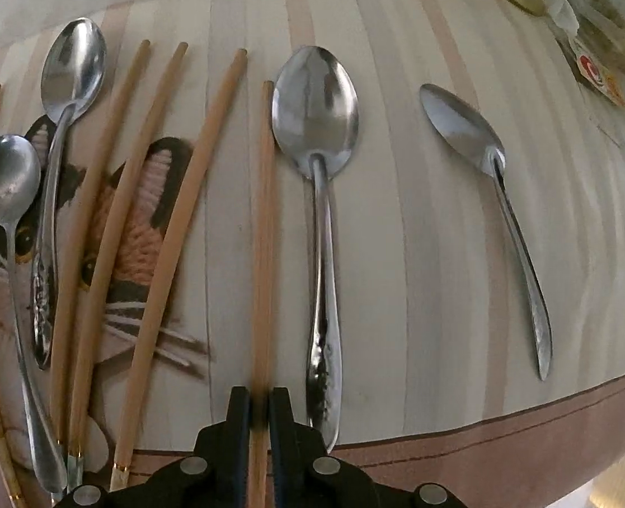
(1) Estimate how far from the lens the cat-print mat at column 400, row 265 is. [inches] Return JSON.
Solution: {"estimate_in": 5.3}
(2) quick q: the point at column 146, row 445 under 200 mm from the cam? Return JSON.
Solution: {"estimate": true}
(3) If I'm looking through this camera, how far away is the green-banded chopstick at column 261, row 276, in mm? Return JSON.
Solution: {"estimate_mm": 122}
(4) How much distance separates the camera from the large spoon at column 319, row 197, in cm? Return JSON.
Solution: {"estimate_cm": 12.8}
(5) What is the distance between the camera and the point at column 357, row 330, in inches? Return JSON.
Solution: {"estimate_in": 5.0}
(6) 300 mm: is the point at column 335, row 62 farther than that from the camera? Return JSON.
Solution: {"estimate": false}
